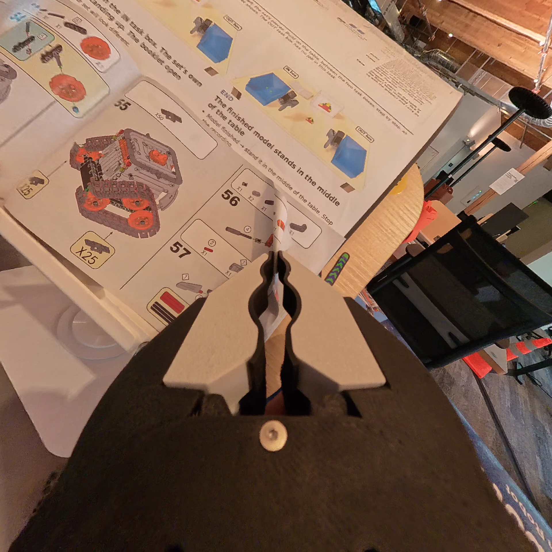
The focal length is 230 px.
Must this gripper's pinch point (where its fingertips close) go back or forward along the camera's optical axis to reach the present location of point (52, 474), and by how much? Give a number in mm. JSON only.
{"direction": "forward", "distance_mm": 42}

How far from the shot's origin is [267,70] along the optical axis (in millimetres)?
174

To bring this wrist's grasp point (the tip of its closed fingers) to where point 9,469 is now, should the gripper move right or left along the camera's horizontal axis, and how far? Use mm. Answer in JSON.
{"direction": "left", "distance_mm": 218}

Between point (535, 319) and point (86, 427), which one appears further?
point (535, 319)

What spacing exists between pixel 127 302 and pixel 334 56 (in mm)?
240

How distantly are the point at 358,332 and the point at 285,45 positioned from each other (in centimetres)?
22.3

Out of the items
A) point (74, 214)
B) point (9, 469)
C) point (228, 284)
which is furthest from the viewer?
point (9, 469)

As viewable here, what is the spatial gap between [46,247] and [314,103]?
20.4 cm

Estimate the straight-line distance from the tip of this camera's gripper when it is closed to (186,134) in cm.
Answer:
10.3

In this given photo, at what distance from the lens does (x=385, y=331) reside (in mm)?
80

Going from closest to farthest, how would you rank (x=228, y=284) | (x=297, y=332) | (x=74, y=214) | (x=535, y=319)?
(x=297, y=332)
(x=228, y=284)
(x=74, y=214)
(x=535, y=319)

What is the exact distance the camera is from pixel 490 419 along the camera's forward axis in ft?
6.738

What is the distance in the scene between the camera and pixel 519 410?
245.0 cm

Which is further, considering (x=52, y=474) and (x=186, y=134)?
(x=52, y=474)

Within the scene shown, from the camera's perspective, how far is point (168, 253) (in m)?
0.145

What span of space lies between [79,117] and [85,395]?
251mm

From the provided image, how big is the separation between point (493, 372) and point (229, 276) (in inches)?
149.58

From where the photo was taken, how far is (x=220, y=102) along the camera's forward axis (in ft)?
0.544

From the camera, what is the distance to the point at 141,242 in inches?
5.69

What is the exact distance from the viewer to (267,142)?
0.537ft

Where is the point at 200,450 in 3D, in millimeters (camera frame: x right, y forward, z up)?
(-15, 47, -36)

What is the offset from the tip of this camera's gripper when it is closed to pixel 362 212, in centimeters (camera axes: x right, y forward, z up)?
(6.0, 0.9, 3.0)

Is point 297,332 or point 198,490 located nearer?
point 198,490

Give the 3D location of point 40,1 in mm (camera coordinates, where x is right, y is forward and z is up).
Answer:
(-159, 156, 185)

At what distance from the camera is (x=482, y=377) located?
8.084 feet

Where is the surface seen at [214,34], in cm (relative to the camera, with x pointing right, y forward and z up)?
(-4.7, 17.4, 18.2)

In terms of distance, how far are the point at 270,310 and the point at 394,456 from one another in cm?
10.7
